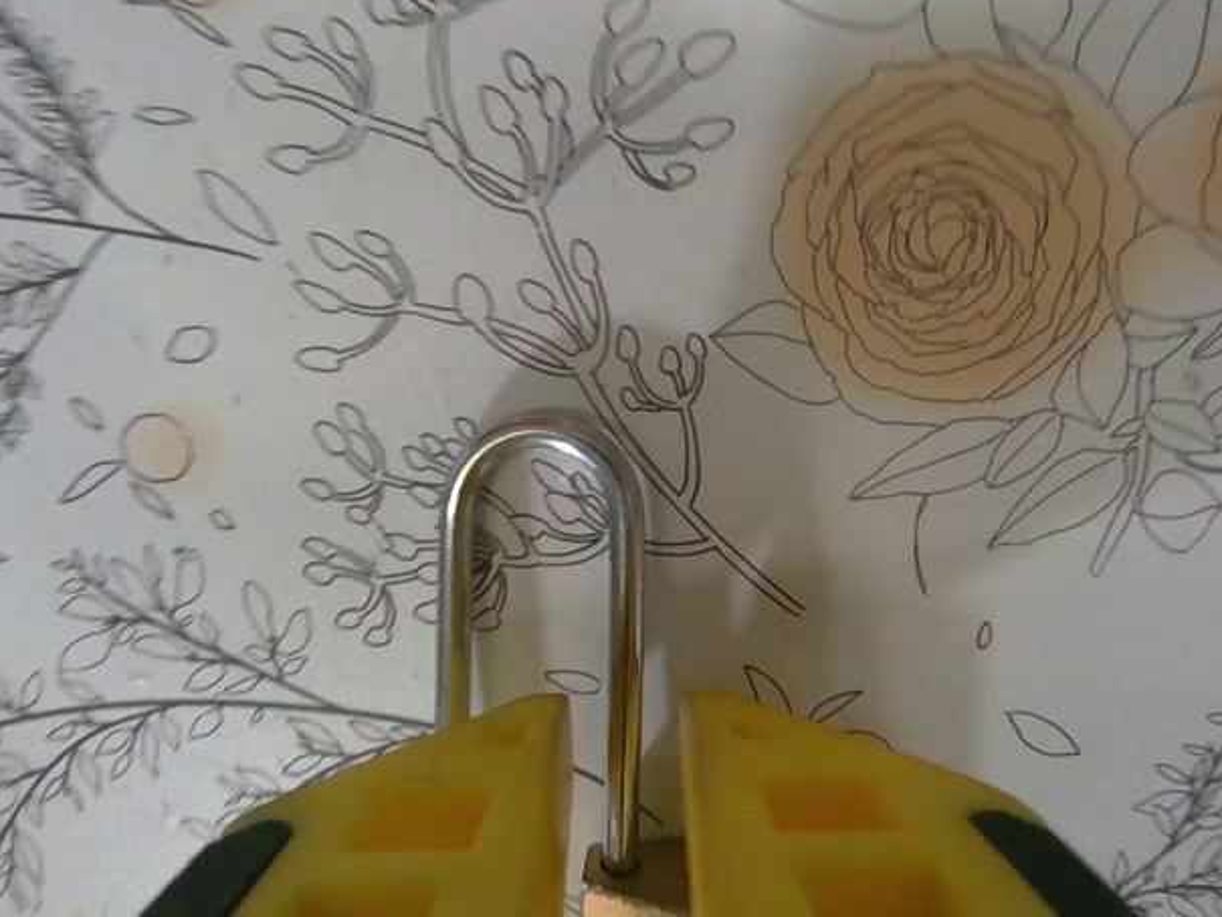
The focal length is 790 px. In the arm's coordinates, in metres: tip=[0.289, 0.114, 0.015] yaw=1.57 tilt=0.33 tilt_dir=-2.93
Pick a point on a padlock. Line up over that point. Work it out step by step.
Padlock: at (637, 875)
Going straight down, the gripper lands at: (629, 715)
Error right in the picture ≈ 0.001 m
Error up in the picture ≈ -0.020 m
Picture right, in the arm's axes = (cos(yaw), sin(yaw)) = (cos(1.57), sin(1.57)) = (0.001, 1.000)
Picture up, in the arm's axes = (-sin(yaw), cos(yaw)) = (-1.000, 0.001)
Move = error right × picture right + error up × picture up = 0.001 × (0.001, 1.000) + (-0.020) × (-1.000, 0.001) = (0.020, 0.001) m
Target = tip + move = (0.289, 0.114) + (0.020, 0.001) = (0.309, 0.115) m
Length of the move = √(0.020² + 0.001²) = 0.02002 m
Lined up already (within 0.02 m)? 0.02002 ≥ 0.02, so no
